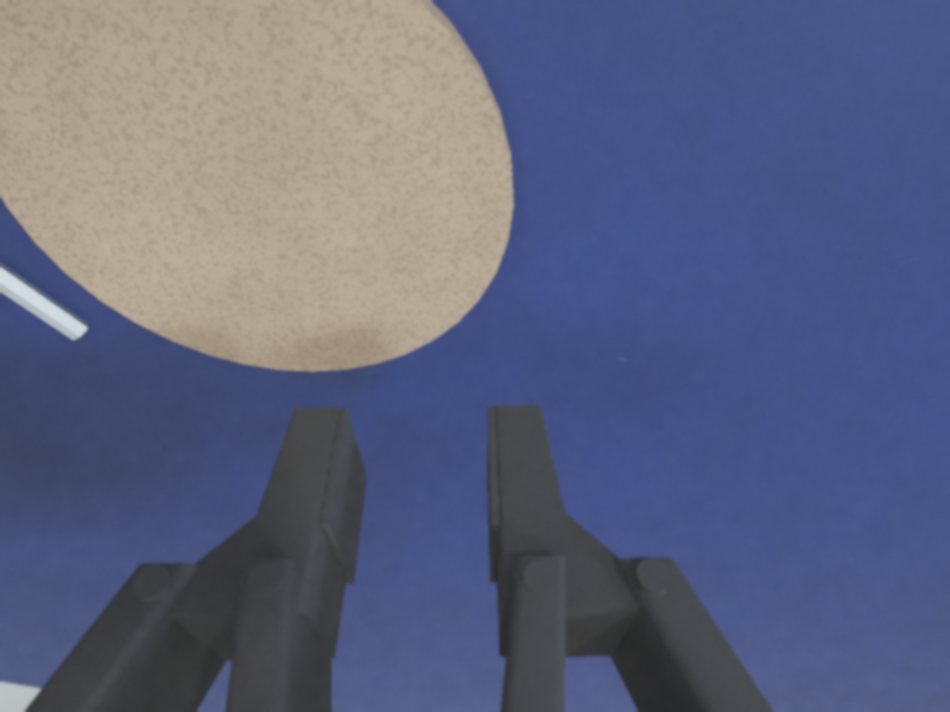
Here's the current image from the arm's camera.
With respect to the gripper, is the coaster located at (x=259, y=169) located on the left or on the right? left
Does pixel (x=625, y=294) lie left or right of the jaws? right
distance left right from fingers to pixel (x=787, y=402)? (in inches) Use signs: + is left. -3.7
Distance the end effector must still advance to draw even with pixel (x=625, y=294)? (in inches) 1.4
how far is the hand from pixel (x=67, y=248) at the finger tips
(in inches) 3.1
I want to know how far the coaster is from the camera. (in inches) 4.1
